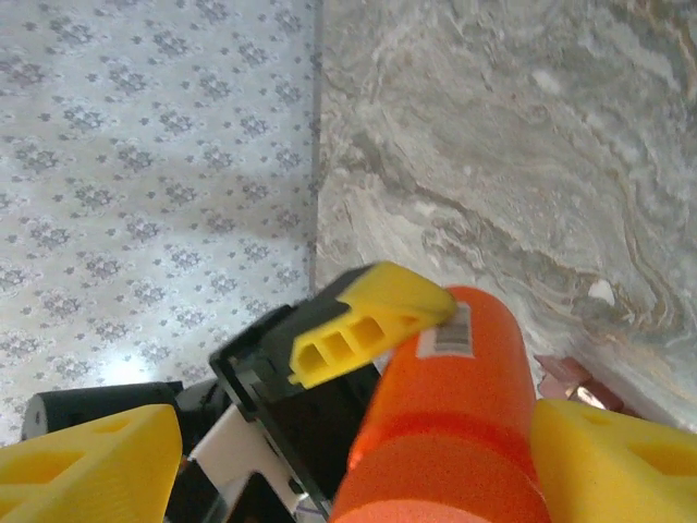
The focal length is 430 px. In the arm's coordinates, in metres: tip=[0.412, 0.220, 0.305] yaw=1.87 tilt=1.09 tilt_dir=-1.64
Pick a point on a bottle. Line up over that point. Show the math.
Bottle: at (457, 425)
Where the gripper would land: (428, 401)
Error right in the picture ~ 0.011 m
Error up in the picture ~ -0.002 m
Picture right, in the arm's axes = (cos(yaw), sin(yaw)) = (cos(1.87), sin(1.87)) = (-0.295, 0.956)
Picture up, in the arm's axes = (-sin(yaw), cos(yaw)) = (-0.956, -0.295)
Move = error right * picture right + error up * picture up = 0.011 * (-0.295, 0.956) + (-0.002) * (-0.956, -0.295) = (-0.001, 0.011) m
New position = tip + move = (0.412, 0.220) + (-0.001, 0.011) = (0.411, 0.231) m
Length of the move = sqrt((-0.001)**2 + 0.011**2) = 0.011 m
Lined up already (within 0.02 m)? 0.011 < 0.02, so yes
